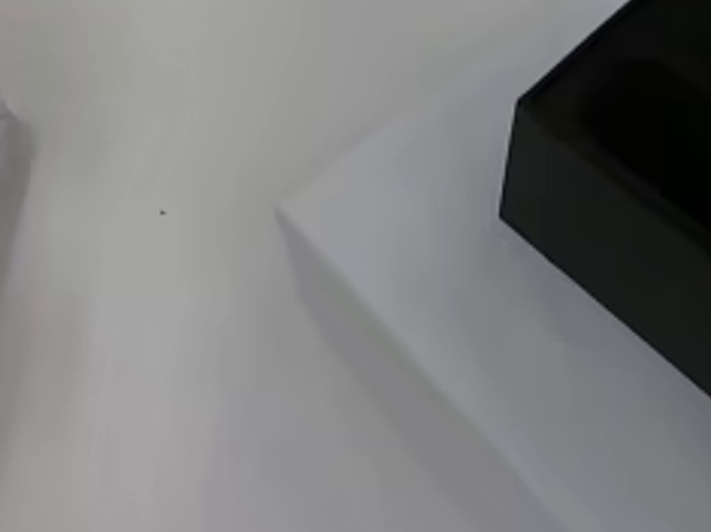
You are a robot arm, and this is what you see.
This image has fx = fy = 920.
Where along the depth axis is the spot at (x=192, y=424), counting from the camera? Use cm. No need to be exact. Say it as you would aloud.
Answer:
forty-one centimetres
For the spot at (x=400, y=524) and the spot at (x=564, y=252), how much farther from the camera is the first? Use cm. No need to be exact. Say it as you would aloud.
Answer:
nine centimetres
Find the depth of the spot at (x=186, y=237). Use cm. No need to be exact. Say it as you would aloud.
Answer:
forty-five centimetres
